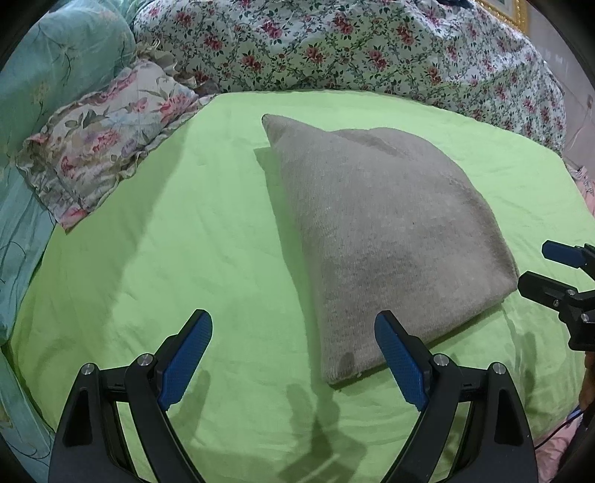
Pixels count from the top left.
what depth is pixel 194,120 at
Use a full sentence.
From the viewpoint of this photo, pixel 194,120 is 0.387 metres away.

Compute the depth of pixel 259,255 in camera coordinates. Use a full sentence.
The distance from the camera to pixel 259,255 is 0.232 metres.

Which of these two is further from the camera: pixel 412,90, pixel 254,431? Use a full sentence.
From the camera's viewpoint, the farther of pixel 412,90 and pixel 254,431 is pixel 412,90.

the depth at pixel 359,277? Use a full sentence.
Pixel 359,277 is at a depth of 0.157 metres.

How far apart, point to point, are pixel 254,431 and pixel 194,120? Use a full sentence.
Measured in 3D, the distance from pixel 254,431 to pixel 194,120 is 0.509 metres.

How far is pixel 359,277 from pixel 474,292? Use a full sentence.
A string stretched from pixel 359,277 to pixel 474,292 would measure 0.118 metres.

